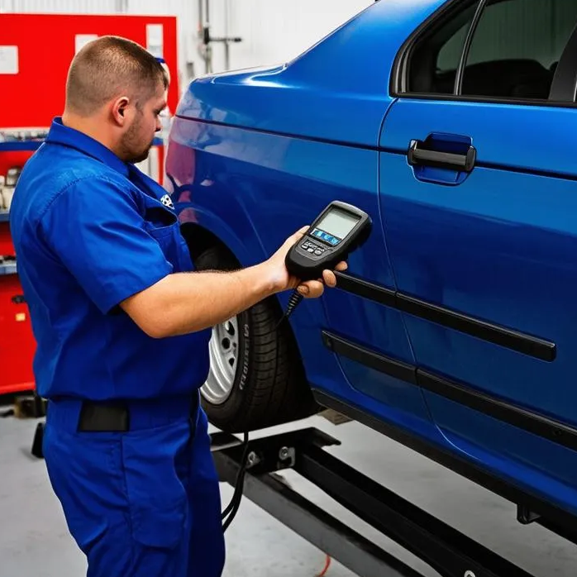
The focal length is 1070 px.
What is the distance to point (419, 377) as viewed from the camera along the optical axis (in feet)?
7.64

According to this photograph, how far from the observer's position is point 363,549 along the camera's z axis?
107 inches

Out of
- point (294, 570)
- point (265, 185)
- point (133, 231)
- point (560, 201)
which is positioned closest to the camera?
point (560, 201)

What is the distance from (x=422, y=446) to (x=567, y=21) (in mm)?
2942

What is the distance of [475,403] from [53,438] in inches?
38.4

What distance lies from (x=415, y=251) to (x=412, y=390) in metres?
0.35

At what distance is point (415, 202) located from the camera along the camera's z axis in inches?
86.7

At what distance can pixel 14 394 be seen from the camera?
19.8ft

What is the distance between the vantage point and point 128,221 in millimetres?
2199

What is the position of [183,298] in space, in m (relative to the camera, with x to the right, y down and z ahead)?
(-0.21, 0.02, 2.13)

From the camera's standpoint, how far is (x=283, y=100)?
2733mm

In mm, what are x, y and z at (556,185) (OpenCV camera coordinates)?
(475, -182, 1871)

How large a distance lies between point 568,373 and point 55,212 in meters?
1.07

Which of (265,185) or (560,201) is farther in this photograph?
(265,185)

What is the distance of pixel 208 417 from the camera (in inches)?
136

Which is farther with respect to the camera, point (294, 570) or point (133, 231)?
point (294, 570)

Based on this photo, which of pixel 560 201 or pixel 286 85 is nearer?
pixel 560 201

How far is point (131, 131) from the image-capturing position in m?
2.37

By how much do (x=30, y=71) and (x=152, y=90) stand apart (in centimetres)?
388

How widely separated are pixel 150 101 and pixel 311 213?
0.47 meters

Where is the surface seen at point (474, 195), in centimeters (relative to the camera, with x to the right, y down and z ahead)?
(36, -18, 205)

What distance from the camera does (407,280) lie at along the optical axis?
228 cm

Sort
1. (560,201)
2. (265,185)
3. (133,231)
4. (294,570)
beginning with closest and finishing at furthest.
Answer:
(560,201) → (133,231) → (265,185) → (294,570)
